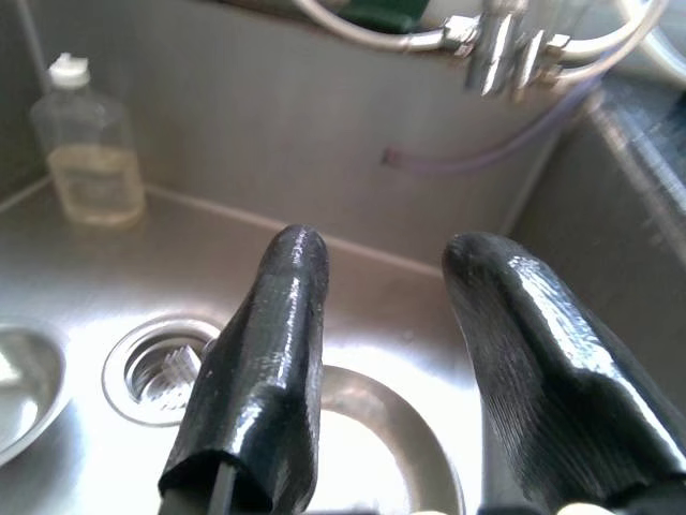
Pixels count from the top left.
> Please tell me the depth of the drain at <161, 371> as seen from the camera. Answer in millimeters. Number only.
363
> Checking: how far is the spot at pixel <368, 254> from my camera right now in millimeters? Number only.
490
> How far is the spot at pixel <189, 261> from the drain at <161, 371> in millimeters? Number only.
125
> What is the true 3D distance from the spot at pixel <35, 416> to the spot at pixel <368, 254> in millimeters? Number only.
329
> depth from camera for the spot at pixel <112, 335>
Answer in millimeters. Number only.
373
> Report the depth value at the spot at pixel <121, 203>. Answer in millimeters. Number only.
457
